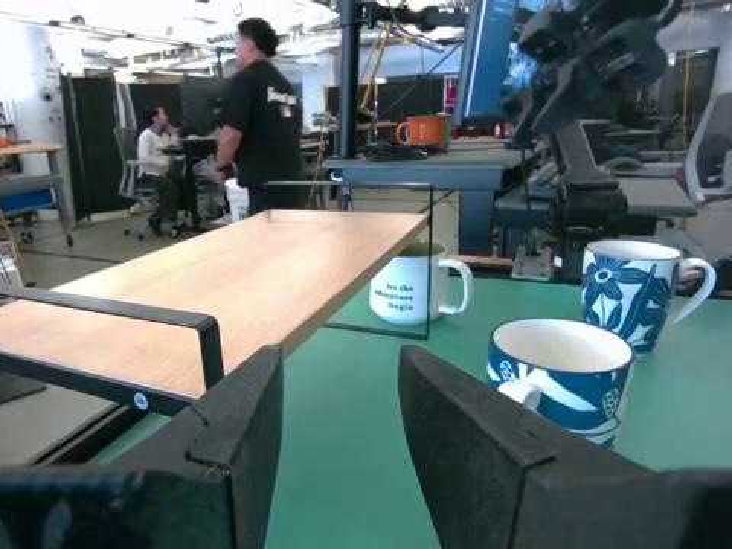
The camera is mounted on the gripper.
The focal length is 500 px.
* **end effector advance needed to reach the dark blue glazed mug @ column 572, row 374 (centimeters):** 14
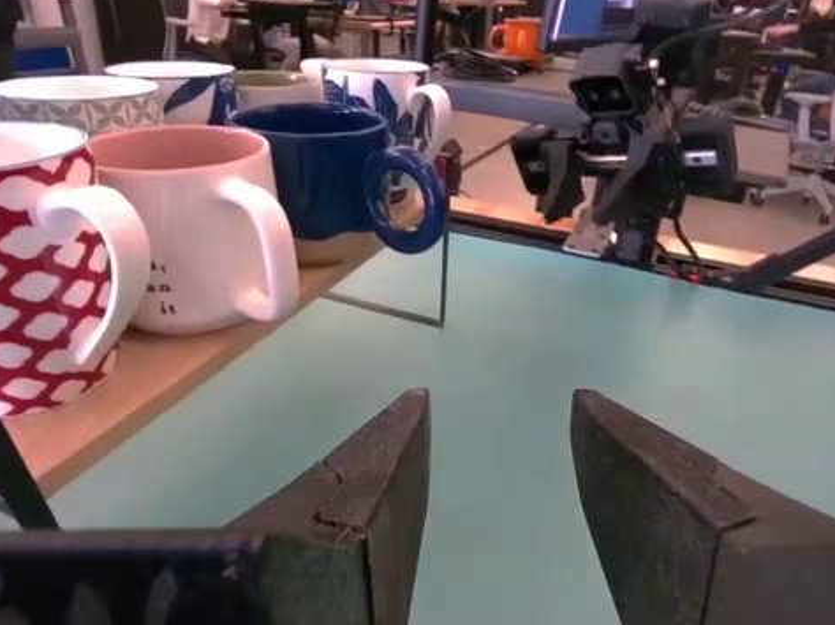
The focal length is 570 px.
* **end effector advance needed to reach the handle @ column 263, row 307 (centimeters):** 17
